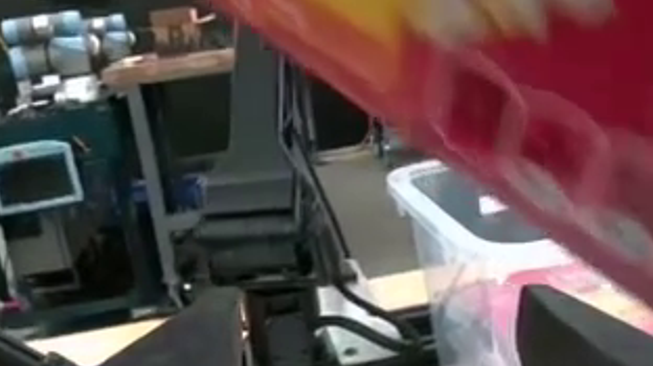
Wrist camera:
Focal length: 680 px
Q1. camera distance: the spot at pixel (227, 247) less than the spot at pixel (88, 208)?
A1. Yes

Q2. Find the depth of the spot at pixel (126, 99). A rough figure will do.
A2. It's 232 centimetres away.

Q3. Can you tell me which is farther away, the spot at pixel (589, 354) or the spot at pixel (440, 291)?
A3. The spot at pixel (440, 291), it's more distant.

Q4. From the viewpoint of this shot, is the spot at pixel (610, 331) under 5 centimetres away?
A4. No

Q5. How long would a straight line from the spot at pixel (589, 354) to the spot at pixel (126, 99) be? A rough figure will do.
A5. Around 237 centimetres, point to point.

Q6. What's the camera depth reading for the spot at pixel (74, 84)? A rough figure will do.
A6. Roughly 228 centimetres.

